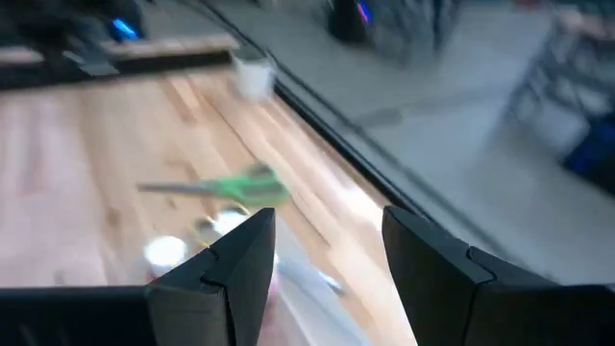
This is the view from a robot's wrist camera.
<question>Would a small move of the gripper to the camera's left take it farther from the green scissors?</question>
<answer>no</answer>
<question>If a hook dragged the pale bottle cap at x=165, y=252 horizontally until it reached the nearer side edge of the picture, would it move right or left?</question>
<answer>left</answer>
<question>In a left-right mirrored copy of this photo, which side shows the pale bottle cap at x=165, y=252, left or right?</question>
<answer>right</answer>
